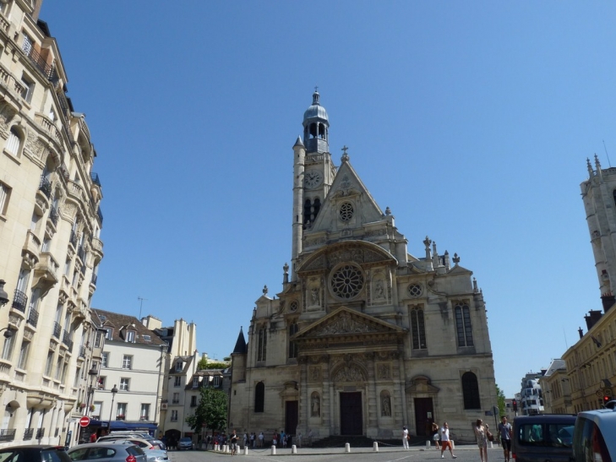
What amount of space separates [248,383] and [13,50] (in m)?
28.2

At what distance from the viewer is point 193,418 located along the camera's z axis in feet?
143

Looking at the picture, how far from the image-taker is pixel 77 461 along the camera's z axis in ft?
35.5

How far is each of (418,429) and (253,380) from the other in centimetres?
1313

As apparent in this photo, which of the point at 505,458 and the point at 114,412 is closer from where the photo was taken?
the point at 505,458

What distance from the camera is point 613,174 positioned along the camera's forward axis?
181 feet

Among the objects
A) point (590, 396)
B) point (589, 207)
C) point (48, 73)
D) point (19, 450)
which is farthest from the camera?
point (589, 207)

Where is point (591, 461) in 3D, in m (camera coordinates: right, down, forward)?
(3.08, 2.50, 5.05)

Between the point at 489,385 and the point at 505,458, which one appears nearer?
the point at 505,458

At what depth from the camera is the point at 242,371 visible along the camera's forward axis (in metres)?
38.3

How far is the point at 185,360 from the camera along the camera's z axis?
51.6m

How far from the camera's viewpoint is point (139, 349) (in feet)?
135

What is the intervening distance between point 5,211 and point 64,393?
37.6 feet

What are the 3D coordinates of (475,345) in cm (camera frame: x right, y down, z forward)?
(1110, 756, 3089)

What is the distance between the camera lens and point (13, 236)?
1481 cm

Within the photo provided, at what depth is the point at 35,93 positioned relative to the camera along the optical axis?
17.0m

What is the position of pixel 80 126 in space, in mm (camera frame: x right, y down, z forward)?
(-10927, -5038, 22434)

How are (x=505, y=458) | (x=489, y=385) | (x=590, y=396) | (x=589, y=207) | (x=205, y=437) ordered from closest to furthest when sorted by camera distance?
(x=505, y=458), (x=489, y=385), (x=590, y=396), (x=205, y=437), (x=589, y=207)

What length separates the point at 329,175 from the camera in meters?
47.3

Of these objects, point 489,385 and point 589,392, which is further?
point 589,392

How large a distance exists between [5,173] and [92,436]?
19.3 m

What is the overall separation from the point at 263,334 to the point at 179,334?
20.6 m

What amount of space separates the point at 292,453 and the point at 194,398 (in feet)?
89.9
